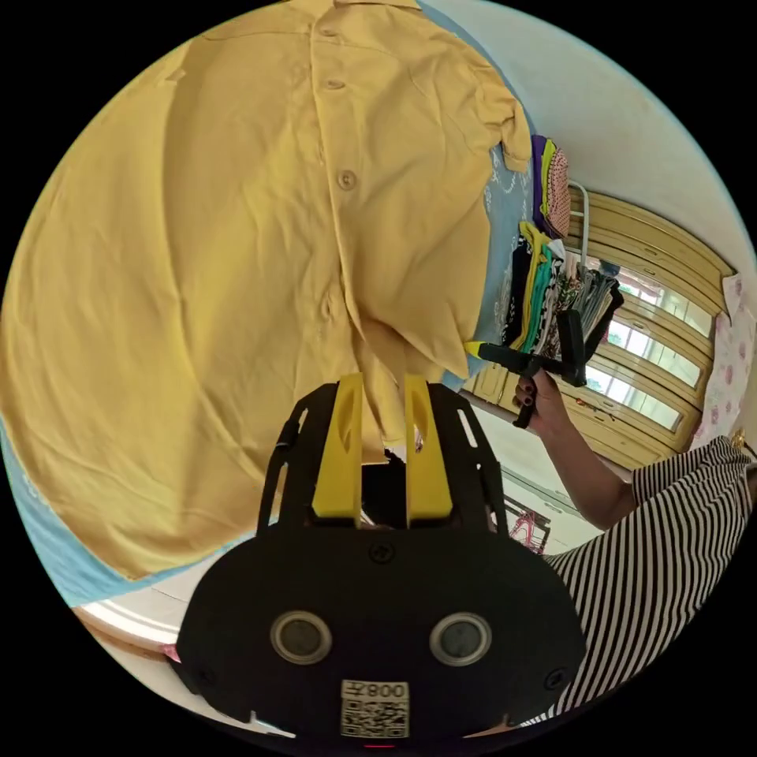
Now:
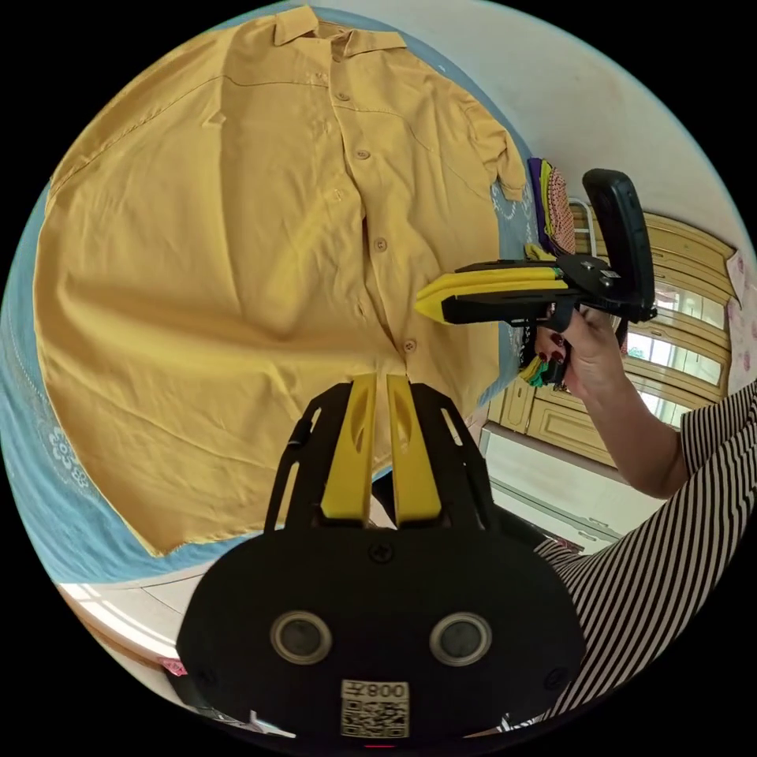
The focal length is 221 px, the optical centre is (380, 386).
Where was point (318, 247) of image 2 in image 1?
[279, 214]
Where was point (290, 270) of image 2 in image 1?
[242, 245]
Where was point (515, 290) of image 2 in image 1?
moved
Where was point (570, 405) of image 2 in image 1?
hidden
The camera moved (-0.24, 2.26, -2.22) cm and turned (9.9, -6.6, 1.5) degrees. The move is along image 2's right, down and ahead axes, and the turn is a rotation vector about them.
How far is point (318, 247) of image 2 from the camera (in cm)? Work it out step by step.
Match in image 1: (279, 214)
Lens distortion: too large to triangulate
Estimated depth ≈ 13.4 cm
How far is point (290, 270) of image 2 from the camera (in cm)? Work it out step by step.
Match in image 1: (242, 245)
Lens distortion: too large to triangulate
Estimated depth ≈ 12.9 cm
